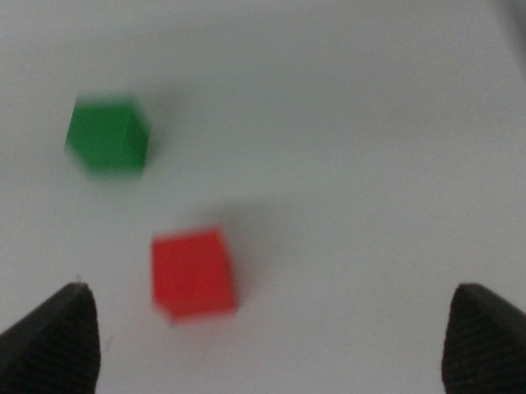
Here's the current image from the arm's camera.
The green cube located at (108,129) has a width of 6.7 cm.
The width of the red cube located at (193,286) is 5.3 cm.
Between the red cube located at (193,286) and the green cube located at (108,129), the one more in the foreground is the red cube.
